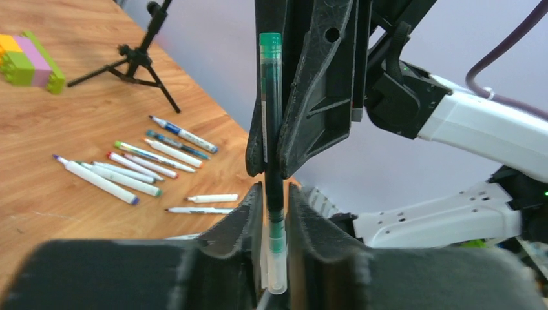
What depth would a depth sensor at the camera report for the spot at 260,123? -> Approximately 5.3 in.
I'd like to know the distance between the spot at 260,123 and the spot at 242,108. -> Approximately 24.4 in.
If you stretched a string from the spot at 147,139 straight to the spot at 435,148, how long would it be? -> Approximately 23.6 in.
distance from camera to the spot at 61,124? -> Approximately 14.8 in.
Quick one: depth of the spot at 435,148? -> Approximately 24.9 in.
